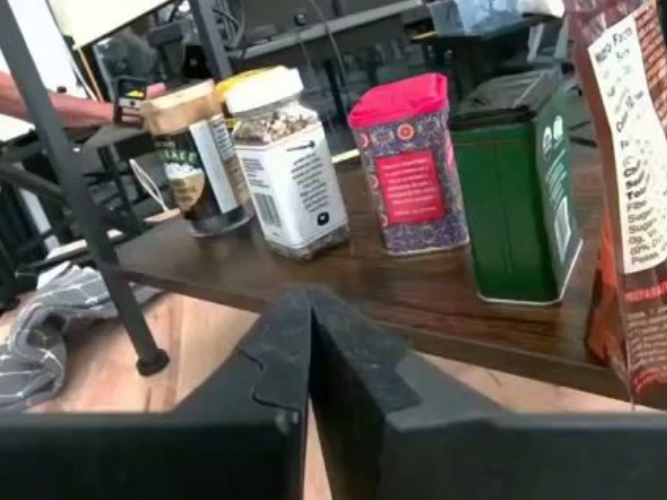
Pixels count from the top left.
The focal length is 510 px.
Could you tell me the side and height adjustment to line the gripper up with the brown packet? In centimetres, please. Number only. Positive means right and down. 9.3, 1.9
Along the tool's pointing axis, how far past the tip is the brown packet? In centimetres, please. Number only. 2.0
